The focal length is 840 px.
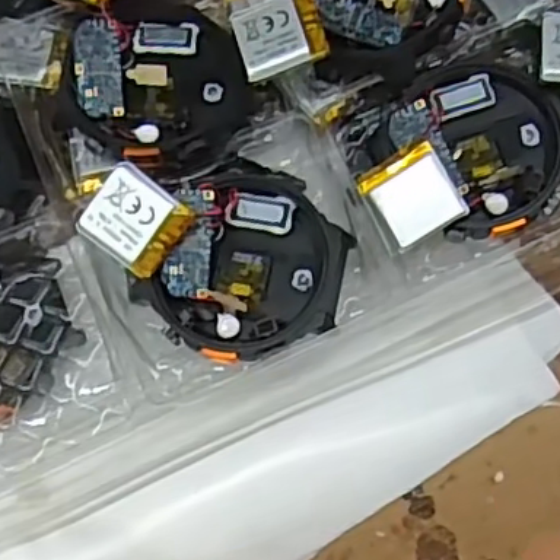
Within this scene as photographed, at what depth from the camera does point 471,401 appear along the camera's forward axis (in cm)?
23.2

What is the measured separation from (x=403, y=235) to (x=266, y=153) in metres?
0.05

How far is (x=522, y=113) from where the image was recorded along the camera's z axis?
8.99 inches

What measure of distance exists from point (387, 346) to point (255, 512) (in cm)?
5.9

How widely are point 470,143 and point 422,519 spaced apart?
105 millimetres

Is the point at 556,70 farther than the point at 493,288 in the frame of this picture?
No

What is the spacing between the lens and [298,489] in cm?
23.1

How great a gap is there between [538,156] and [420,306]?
0.05m

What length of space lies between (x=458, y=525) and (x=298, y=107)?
0.12 meters

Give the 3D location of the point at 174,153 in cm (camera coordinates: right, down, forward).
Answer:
(-2.8, -3.4, 23.0)

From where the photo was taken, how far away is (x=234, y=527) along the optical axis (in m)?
0.23

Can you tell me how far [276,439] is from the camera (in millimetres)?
236

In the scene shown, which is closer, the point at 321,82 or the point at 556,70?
the point at 556,70

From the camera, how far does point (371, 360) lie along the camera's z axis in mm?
239

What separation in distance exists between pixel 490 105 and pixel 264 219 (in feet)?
0.23

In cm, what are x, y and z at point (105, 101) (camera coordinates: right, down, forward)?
(-4.8, -5.0, 23.9)

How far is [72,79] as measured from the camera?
0.785 feet

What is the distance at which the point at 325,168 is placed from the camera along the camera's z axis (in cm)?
23.9

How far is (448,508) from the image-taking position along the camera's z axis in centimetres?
22.8

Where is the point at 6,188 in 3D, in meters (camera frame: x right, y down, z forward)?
(-0.076, -0.025, 0.242)
